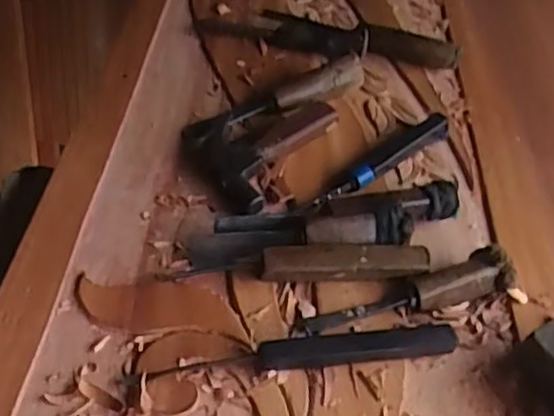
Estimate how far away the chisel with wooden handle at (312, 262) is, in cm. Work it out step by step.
Edges: (166, 275), (430, 269)
Actual size ≈ 21.7 cm
Apparent size = √((430 - 166)² + (275 - 269)²) = 264 px
Focal length ≈ 650 px
Depth = focal length · actual size / apparent size = 650 · 21.7 / 264 = 53.4 cm
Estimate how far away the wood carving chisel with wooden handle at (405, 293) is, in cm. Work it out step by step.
Edges: (290, 335), (511, 261)
Actual size ≈ 18.4 cm
Apparent size = √((511 - 290)² + (335 - 261)²) = 233 px
Depth = focal length · actual size / apparent size = 650 · 18.4 / 233 = 51.3 cm
